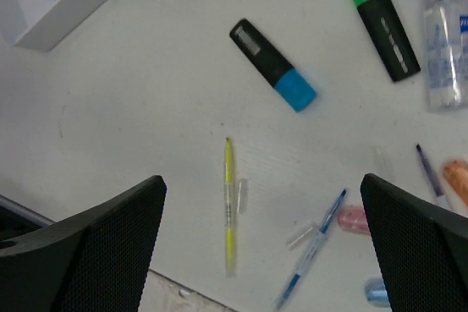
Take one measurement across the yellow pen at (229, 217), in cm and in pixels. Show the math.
Actual size: about 14.4 cm
Edge pixels: (229, 139), (230, 276)
Size in the image = sqrt((230 - 229)^2 + (276 - 139)^2) = 137 px
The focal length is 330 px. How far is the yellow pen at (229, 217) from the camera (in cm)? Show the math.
Distance = focal length * actual size / size in the image = 330 * 14.4 / 137 = 34.7 cm
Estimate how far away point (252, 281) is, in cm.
33.9
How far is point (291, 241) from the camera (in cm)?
32.3
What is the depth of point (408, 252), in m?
0.104
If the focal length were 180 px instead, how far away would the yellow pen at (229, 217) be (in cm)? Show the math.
Distance = focal length * actual size / size in the image = 180 * 14.4 / 137 = 18.9 cm
